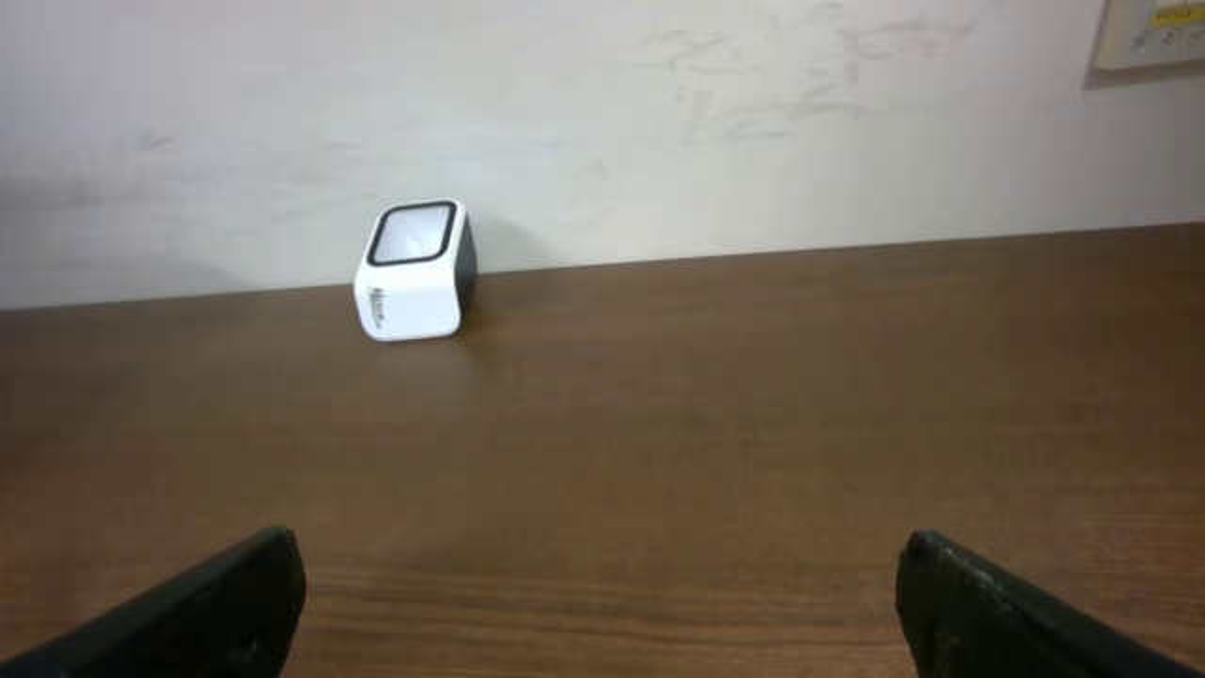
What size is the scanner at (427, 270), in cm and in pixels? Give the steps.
True size ≈ 10.5 cm
Edges: (358, 270), (477, 270)
Size in the image = 477 - 358 = 119 px
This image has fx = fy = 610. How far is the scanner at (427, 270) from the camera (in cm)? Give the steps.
Distance = focal length × true size / size in the image = 610 × 10.5 / 119 = 53.8 cm
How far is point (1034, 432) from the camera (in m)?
0.347
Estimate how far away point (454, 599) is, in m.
0.297
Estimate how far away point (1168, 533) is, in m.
0.279
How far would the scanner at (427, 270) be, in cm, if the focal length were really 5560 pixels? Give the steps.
Distance = focal length × true size / size in the image = 5560 × 10.5 / 119 = 490.6 cm
